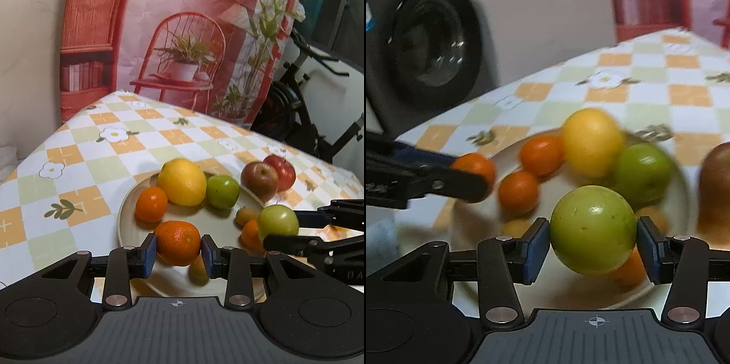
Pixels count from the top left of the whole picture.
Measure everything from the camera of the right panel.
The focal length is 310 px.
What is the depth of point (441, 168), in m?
0.172
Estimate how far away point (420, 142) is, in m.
0.375
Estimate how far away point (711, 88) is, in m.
0.400
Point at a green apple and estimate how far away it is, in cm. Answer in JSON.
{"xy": [593, 228], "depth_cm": 12.7}
